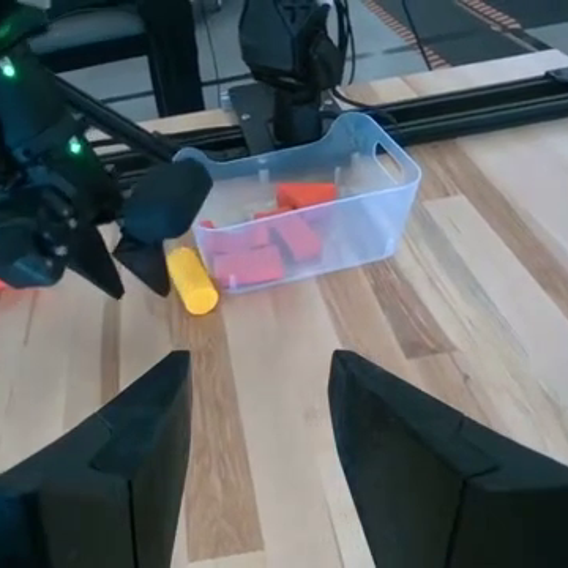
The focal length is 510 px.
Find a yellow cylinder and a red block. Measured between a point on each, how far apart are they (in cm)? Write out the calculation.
Yellow cylinder: pixel (194, 284), depth ≈ 43.0 cm
Red block: pixel (250, 267), depth ≈ 43.4 cm
Gap in the image plane ≈ 4.9 cm
Depth gap = 43.4 - 43.0 = 0.4 cm
Total distance = √(gap in the image plane² + depth gap²) = √(4.9² + 0.4²) = 4.9 cm
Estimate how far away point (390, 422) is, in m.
0.075
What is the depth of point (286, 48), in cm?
50.0
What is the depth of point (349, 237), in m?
0.432
